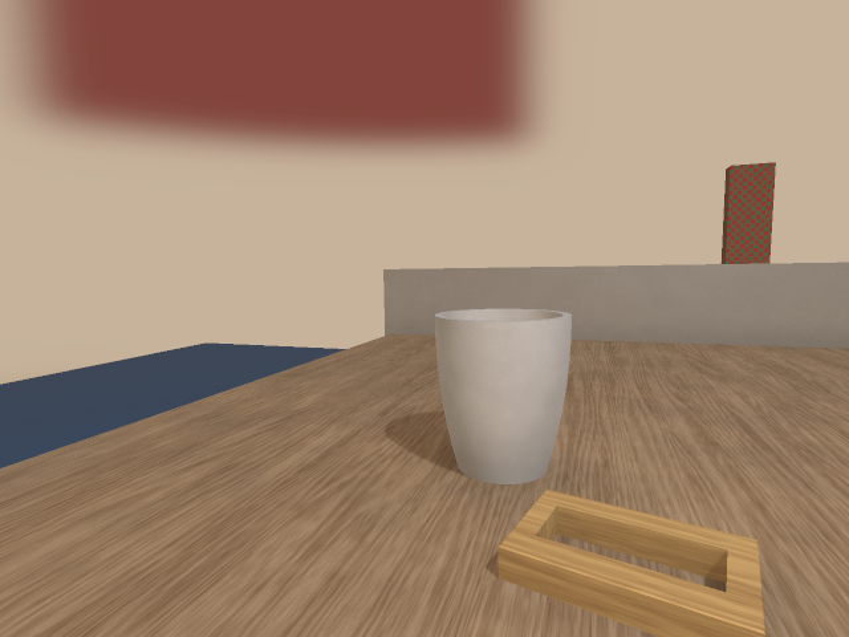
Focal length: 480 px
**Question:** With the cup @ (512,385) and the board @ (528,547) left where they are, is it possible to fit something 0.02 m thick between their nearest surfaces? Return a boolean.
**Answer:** True

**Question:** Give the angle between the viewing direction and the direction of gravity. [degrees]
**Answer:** 84 degrees.

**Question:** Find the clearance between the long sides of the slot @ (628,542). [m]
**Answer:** 0.03 m.

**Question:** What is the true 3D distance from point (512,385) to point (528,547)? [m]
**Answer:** 0.09 m.

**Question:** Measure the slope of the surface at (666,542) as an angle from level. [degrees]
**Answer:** 89 degrees.

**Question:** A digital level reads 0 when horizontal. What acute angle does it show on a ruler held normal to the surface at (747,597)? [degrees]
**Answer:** 90 degrees.

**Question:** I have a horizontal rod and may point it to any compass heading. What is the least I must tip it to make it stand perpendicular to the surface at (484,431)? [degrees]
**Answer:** 10 degrees.

